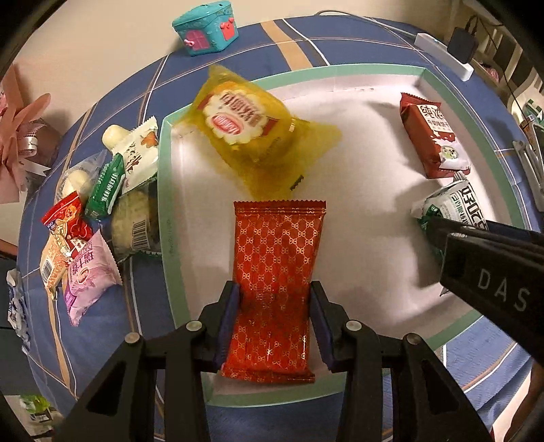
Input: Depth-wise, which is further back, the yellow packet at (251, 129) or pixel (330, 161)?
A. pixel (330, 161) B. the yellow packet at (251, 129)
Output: A.
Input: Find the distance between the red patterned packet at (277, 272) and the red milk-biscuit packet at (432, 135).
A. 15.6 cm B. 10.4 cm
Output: A.
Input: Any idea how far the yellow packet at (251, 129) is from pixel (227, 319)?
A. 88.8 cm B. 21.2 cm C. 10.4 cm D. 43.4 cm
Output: C.
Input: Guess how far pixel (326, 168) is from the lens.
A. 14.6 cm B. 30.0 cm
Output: A.
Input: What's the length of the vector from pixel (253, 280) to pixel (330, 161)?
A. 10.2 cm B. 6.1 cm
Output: A.
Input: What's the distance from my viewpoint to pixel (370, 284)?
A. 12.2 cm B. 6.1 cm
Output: A.
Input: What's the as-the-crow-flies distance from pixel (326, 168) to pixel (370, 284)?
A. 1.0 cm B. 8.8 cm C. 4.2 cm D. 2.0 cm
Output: B.
